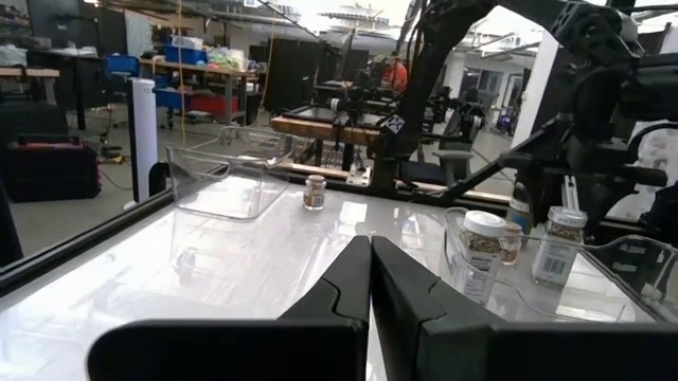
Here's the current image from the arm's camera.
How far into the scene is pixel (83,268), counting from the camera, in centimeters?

Maybe 39.1 centimeters.

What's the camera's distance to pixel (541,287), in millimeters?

About 479 millimeters from the camera.

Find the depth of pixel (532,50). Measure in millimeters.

Close to 3529 millimeters.

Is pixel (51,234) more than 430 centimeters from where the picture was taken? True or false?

false

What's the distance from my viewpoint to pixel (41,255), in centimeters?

Around 38.6 centimeters.

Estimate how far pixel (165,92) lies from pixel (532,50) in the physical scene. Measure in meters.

About 4.032 meters.

